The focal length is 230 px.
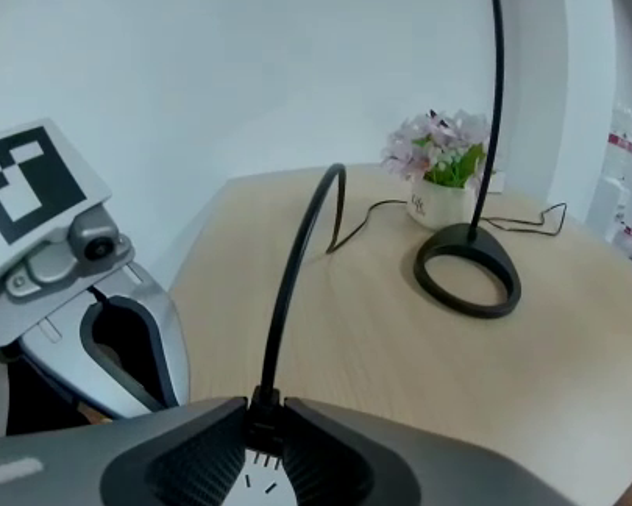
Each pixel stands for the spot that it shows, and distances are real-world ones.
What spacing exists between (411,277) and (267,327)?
195 millimetres

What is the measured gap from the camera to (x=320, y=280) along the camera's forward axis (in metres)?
0.307

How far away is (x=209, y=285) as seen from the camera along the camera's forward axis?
0.301 m

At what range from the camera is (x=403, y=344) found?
0.222m

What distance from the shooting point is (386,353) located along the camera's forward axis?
21.3cm

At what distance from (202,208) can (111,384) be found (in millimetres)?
822

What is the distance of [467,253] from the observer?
0.335 m

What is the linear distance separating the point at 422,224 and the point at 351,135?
1.609 ft

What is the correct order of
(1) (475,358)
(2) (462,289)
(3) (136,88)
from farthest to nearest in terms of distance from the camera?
(3) (136,88) → (2) (462,289) → (1) (475,358)

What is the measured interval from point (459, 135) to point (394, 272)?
0.734 feet

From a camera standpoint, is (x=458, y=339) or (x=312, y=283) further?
(x=312, y=283)

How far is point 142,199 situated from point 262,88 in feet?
1.879

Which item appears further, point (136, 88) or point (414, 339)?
point (136, 88)

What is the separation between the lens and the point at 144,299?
5.07 inches

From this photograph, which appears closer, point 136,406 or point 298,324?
point 136,406

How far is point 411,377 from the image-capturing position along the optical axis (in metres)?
0.191

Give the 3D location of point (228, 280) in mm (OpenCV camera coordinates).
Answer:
(-120, 37, 309)

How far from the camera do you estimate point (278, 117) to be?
2.317 feet

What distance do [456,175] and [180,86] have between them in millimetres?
765

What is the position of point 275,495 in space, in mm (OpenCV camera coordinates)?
(-17, 148, 100)

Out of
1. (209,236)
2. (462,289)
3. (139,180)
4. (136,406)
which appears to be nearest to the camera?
(136,406)

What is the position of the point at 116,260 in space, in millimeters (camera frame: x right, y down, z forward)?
(-130, 1, 120)

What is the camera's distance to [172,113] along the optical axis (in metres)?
0.617
